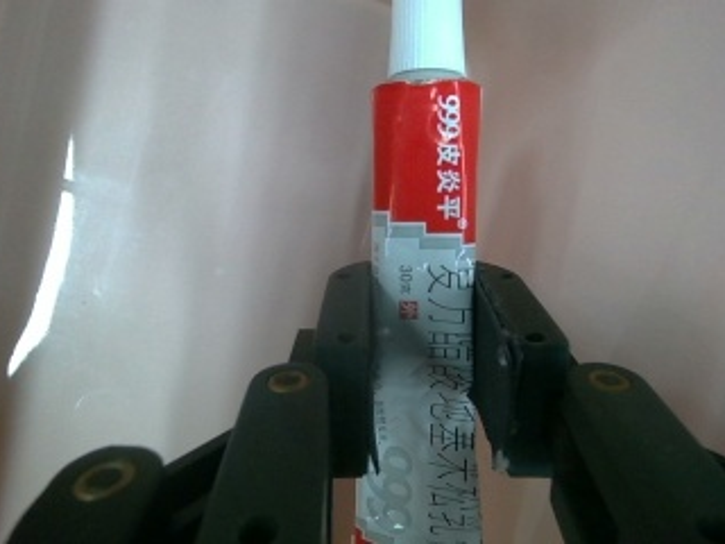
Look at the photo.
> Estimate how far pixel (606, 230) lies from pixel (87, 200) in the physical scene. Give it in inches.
5.7 inches or so.
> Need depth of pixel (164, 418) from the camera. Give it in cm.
About 16.4 centimetres from the camera.
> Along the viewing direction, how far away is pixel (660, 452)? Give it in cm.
Pixel (660, 452) sits about 5.7 centimetres away.
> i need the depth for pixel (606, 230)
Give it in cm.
It's about 11.1 centimetres away.
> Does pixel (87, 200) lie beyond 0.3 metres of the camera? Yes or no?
No
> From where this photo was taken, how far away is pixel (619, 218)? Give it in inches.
I'd estimate 4.2 inches.
